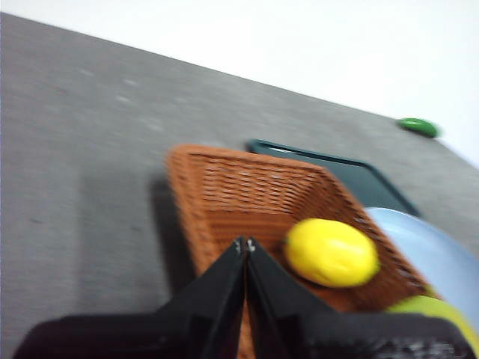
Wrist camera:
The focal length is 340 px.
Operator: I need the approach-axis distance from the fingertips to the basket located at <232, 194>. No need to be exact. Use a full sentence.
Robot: In the gripper's forward direction, the gap from the tips to the basket located at <232, 194> measures 20 centimetres.
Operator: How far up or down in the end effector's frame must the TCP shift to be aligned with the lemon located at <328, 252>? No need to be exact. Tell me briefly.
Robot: Move the gripper 8 centimetres down.
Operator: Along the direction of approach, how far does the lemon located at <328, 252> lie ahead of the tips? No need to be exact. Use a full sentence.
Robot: Moving straight along its axis, the tool tip reaches the level of the lemon located at <328, 252> after 12 centimetres.
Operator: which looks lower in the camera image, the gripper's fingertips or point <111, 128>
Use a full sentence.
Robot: In the camera image, the gripper's fingertips appear lower than point <111, 128>.
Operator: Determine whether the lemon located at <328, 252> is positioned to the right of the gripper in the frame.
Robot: yes
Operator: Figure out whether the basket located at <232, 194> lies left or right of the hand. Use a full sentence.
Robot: Horizontally, the basket located at <232, 194> is offset from the gripper to the left.
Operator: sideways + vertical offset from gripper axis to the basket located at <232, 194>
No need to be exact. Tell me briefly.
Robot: Shift 1 centimetre to the left and 6 centimetres down.
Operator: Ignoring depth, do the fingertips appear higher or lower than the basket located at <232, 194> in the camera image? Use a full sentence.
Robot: In the camera image, the fingertips appear lower than the basket located at <232, 194>.
